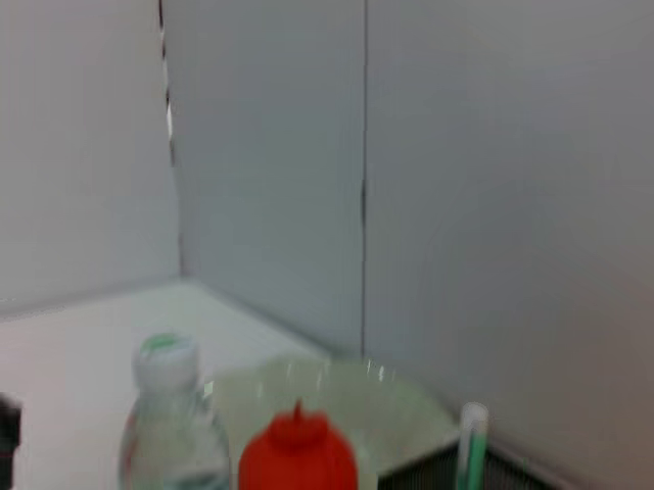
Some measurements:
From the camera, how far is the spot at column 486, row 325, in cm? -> 53.4 cm
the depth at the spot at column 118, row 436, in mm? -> 559 mm
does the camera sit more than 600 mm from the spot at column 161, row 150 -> yes
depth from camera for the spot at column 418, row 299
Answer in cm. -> 59.5 cm
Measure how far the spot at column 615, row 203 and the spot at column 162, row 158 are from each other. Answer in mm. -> 657 mm
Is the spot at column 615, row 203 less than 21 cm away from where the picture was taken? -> no
